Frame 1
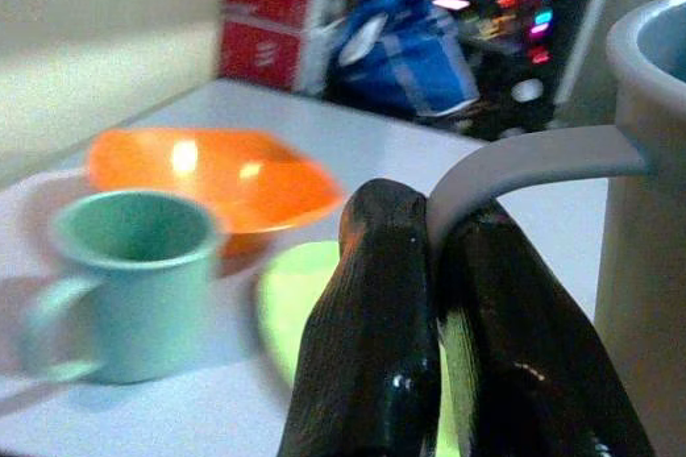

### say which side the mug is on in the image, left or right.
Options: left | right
left

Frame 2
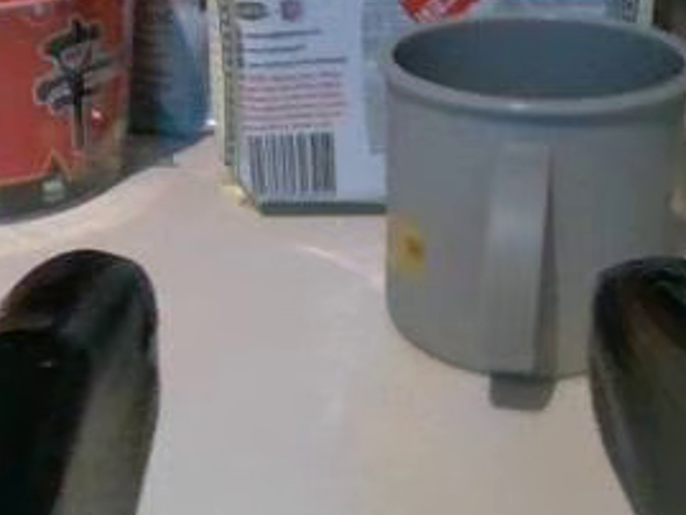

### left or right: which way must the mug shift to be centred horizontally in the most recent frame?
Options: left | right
left

